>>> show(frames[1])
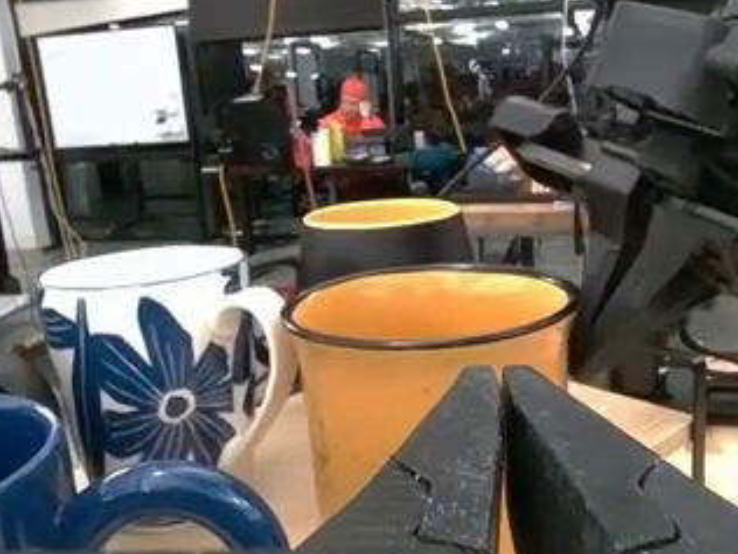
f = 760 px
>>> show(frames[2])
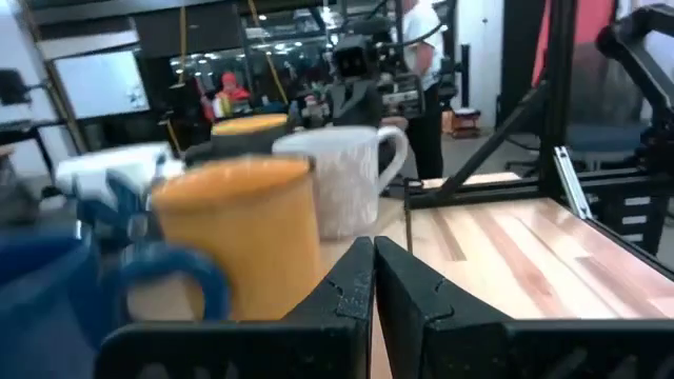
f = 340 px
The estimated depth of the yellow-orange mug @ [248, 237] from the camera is 20 cm.
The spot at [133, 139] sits 444 cm from the camera.
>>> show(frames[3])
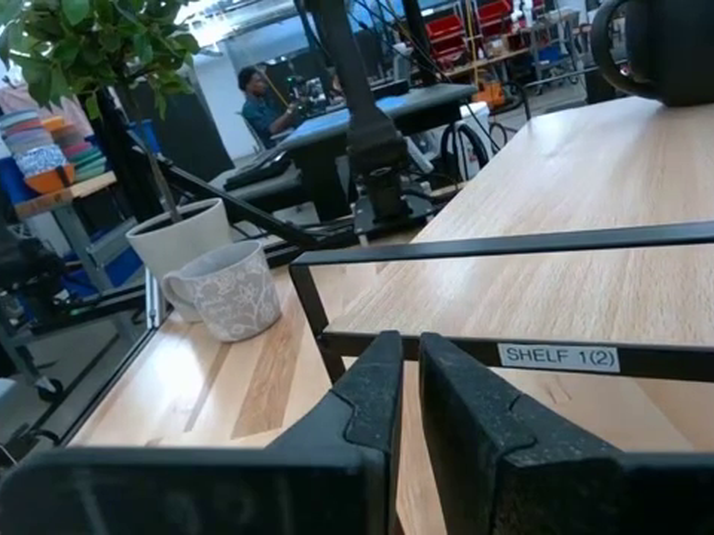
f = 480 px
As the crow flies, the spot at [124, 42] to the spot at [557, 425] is 73 cm.
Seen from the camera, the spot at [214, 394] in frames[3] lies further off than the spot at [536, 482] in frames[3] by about 44 cm.
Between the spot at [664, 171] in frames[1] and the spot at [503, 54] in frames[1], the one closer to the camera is the spot at [664, 171] in frames[1].
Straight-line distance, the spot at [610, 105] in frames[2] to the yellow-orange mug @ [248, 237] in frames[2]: 357 cm.
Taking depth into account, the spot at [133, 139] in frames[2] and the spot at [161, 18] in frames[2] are 158 cm apart.
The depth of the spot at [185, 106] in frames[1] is 488 cm.
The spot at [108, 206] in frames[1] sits 514 cm from the camera.
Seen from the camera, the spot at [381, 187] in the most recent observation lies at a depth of 75 cm.
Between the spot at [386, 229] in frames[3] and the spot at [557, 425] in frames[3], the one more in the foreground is the spot at [557, 425] in frames[3].
